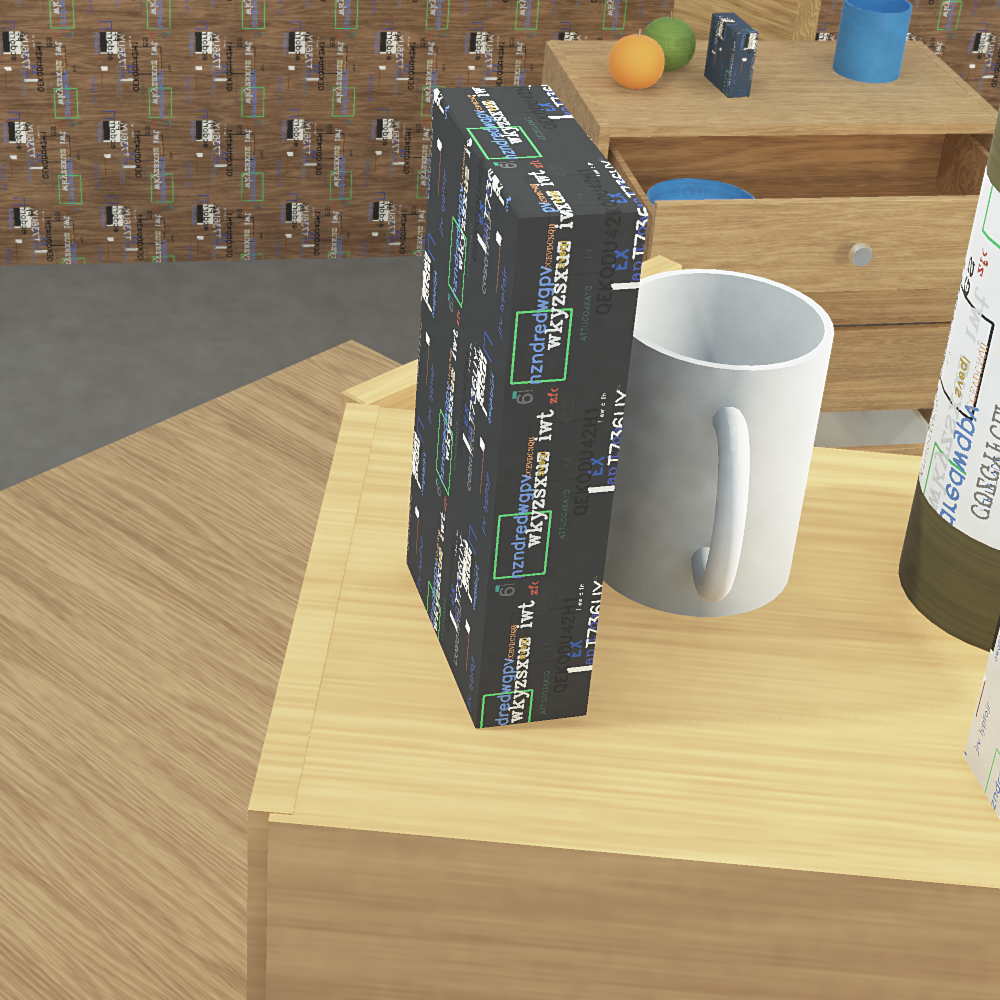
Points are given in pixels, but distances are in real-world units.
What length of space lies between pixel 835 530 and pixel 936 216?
65.23 inches

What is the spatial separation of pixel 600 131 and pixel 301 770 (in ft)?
6.102

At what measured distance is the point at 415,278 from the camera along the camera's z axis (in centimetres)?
351.5

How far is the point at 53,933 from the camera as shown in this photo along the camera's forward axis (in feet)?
3.749

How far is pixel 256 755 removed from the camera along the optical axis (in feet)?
4.229

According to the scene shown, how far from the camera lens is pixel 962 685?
0.656 meters

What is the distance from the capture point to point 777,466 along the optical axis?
65.3cm

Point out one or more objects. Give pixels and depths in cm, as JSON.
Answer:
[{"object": "box", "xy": [519, 395], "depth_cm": 55.5}]

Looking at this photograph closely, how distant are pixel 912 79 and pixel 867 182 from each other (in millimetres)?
144

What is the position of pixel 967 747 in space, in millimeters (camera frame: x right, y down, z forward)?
(147, 78, 620)

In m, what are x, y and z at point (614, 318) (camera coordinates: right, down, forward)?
(0.032, -0.051, 0.549)

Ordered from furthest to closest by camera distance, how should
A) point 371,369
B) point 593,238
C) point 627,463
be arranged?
point 371,369 > point 627,463 > point 593,238

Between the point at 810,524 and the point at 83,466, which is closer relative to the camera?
the point at 810,524

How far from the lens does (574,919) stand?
59.0 cm

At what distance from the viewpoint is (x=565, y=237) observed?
0.531 meters

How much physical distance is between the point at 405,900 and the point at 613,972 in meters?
0.068

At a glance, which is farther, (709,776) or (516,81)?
(516,81)

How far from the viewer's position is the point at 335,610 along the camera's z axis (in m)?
0.665
